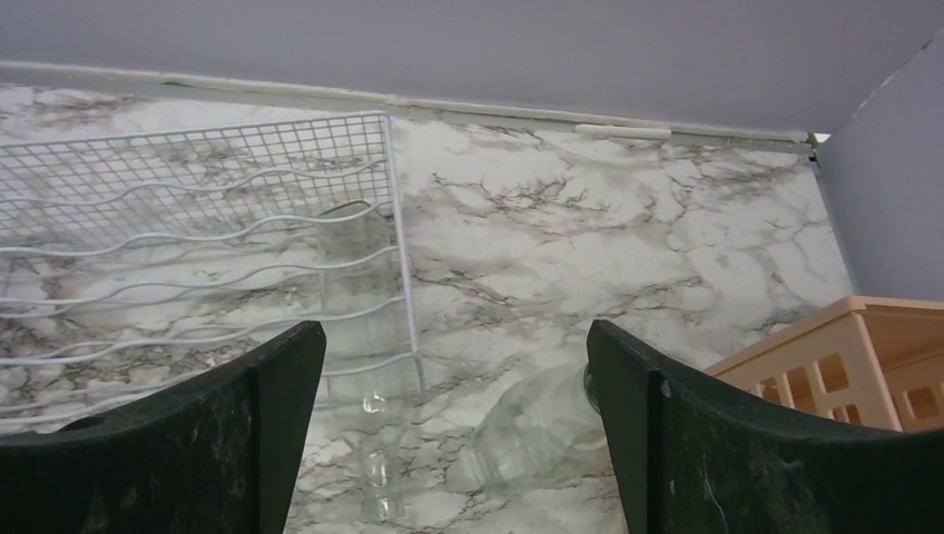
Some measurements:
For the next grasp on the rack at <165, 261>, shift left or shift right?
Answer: left
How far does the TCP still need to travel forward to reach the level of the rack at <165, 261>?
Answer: 22.3 centimeters
